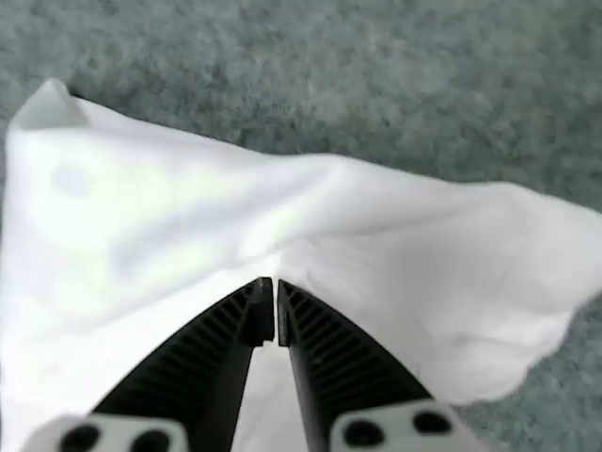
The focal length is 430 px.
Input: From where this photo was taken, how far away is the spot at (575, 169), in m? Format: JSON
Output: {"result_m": 0.142}
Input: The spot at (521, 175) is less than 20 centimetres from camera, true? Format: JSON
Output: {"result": true}
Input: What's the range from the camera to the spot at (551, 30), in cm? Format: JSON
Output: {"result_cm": 12.4}
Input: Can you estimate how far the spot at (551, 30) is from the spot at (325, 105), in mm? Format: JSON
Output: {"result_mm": 68}
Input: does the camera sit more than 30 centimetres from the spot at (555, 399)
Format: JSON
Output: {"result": false}
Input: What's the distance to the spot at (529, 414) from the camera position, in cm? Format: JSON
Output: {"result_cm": 18.8}
